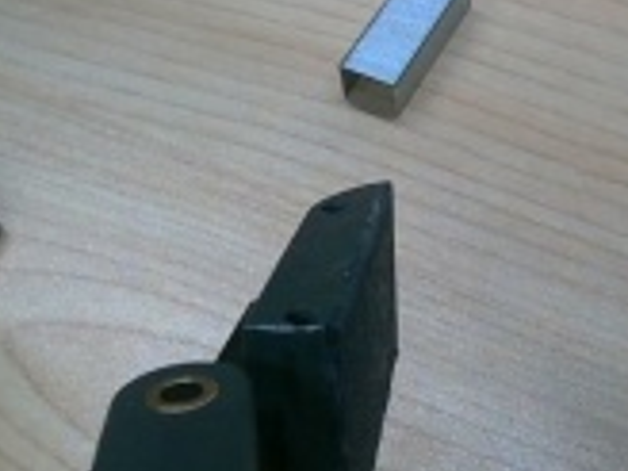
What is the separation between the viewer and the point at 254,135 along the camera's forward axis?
6.69 inches

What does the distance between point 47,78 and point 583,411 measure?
12.8 cm

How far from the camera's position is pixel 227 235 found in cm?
15.9

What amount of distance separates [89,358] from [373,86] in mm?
70

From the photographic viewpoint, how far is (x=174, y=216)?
164 mm

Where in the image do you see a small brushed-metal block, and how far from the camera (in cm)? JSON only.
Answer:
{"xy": [411, 32], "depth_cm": 16.4}

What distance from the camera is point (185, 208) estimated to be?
0.164 meters

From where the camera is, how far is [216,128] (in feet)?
0.566

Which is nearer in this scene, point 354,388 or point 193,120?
point 354,388

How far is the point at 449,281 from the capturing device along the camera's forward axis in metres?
0.147

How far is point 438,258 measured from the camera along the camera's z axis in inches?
5.87

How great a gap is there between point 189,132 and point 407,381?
69 mm

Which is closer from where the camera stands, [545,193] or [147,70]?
[545,193]

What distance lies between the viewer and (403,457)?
0.133 metres

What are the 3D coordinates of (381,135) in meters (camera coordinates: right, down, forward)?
(0.014, -0.020, 0.165)

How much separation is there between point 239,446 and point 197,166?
11.0 cm

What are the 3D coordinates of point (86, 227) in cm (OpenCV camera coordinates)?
(-4.1, -0.2, 16.5)

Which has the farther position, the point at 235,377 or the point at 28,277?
the point at 28,277
